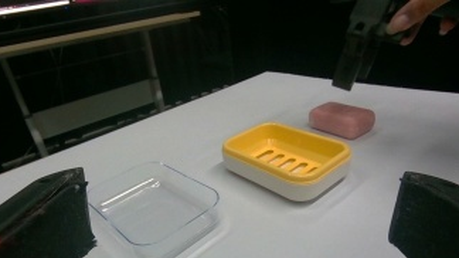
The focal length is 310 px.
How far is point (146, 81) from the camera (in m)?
1.955
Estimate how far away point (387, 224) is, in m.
0.272
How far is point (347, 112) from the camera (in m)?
0.420
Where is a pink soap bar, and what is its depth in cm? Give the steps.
Pixel: (342, 119)
Edges: (309, 113), (372, 126)
Size in the image = sqrt((372 - 309)**2 + (126 - 113)**2) = 64 px
Actual size ~ 8.5 cm
Depth = focal length * actual size / size in the image = 310 * 8.5 / 64 = 41.2 cm
